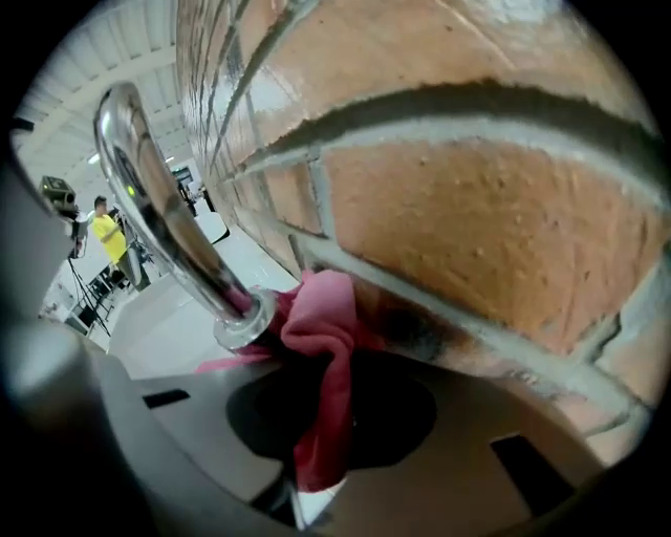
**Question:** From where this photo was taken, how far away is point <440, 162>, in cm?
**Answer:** Maybe 2.7 cm.

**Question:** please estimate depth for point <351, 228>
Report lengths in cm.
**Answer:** 6.4 cm from the camera.

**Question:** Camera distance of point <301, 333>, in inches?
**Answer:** I'd say 3.8 in.

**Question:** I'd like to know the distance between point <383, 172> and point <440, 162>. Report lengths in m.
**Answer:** Somewhere around 0.016 m.

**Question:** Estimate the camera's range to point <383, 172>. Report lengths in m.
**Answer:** Its depth is about 0.040 m.

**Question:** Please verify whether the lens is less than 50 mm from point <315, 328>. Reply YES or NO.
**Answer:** NO.

